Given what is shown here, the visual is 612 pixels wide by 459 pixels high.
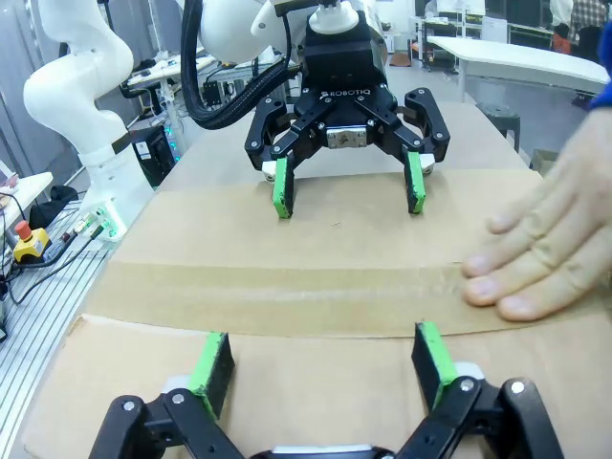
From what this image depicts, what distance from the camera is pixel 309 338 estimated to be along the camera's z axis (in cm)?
16.4

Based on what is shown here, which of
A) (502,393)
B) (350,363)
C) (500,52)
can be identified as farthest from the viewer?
(500,52)

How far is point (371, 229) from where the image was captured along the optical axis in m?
0.220

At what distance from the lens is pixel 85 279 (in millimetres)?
581

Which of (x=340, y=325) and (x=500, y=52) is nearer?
(x=340, y=325)

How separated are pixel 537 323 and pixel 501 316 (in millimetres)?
22

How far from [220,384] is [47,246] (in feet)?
2.629

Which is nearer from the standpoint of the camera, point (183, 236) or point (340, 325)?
point (340, 325)

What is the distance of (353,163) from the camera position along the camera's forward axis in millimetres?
505

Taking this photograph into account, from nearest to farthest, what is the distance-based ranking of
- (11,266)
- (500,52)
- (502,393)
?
(502,393), (11,266), (500,52)

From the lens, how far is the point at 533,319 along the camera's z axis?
147mm

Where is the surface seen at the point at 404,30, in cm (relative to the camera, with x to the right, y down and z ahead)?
(153.5, -328.4, 458.5)

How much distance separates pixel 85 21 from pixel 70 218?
0.520m

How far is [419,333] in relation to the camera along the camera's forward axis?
0.124 meters

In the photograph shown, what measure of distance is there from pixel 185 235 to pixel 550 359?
0.765ft

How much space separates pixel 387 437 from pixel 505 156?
20.22 inches

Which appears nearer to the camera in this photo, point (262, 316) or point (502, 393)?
point (502, 393)

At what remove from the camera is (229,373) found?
0.140 m

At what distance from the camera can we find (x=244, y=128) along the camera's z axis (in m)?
0.675

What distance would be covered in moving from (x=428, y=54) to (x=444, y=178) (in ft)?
16.080

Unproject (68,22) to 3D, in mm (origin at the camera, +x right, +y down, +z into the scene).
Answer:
(-414, -376, 408)

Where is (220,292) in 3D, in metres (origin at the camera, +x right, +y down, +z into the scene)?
(-0.050, 0.030, 0.193)

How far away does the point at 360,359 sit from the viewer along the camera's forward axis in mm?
152
